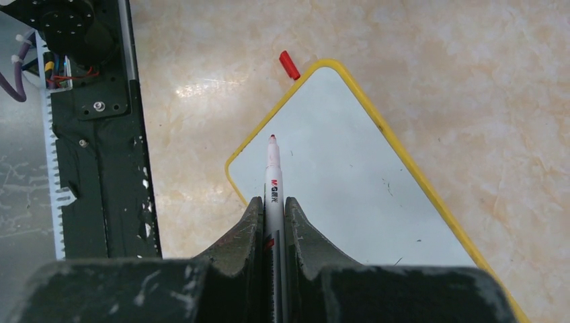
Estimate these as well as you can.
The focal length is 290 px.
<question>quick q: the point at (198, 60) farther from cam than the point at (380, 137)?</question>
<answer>Yep.</answer>
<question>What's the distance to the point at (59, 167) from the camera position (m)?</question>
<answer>About 0.382m.</answer>
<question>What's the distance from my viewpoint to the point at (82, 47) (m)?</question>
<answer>About 0.343m.</answer>
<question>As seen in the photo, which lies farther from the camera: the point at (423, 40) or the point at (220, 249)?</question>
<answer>The point at (423, 40).</answer>
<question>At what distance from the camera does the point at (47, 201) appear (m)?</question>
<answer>About 0.378m.</answer>
